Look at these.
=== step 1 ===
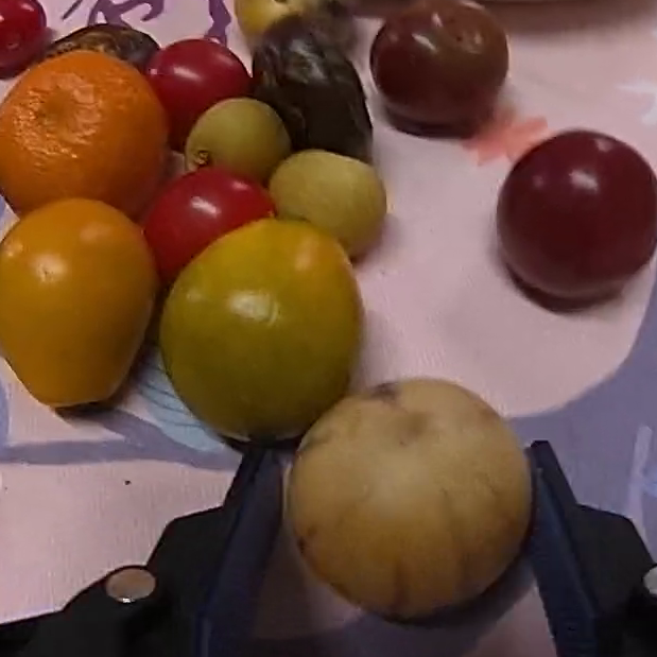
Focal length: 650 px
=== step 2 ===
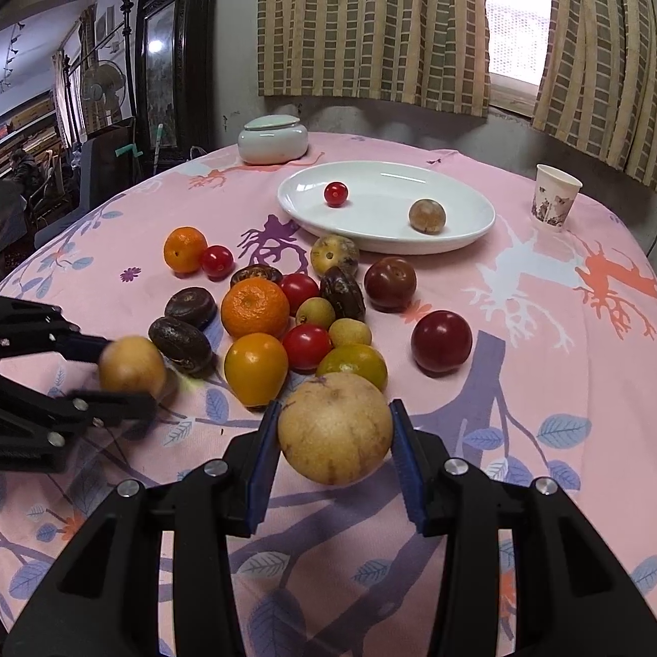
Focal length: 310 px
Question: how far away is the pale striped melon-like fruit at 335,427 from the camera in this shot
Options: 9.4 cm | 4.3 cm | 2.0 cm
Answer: 9.4 cm

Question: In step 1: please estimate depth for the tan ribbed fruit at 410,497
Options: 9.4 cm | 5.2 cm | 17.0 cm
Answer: 9.4 cm

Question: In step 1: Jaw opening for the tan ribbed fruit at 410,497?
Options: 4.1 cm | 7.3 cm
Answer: 4.1 cm

